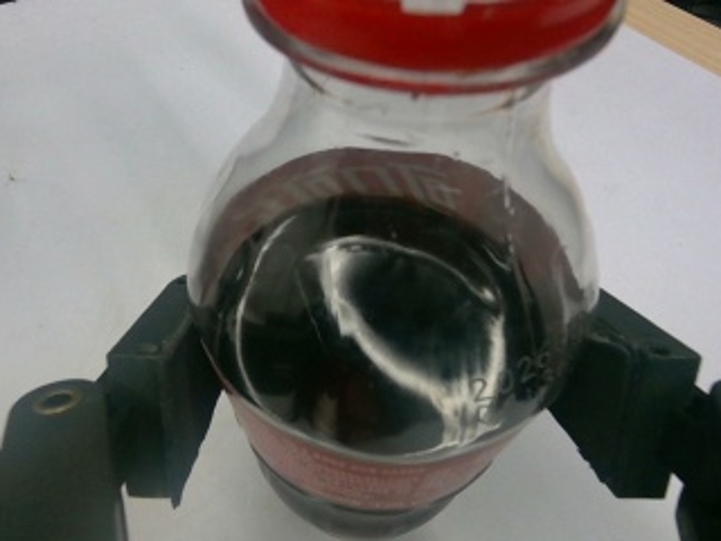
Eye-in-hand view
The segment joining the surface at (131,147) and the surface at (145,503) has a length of 192 millimetres.
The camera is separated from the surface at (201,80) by 309 millimetres.
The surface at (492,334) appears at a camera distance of 67 millimetres.
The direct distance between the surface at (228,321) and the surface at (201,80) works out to 283 millimetres.
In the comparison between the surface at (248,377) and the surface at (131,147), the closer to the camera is the surface at (248,377).
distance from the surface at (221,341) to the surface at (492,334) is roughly 39 millimetres
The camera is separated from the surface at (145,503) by 169 millimetres.
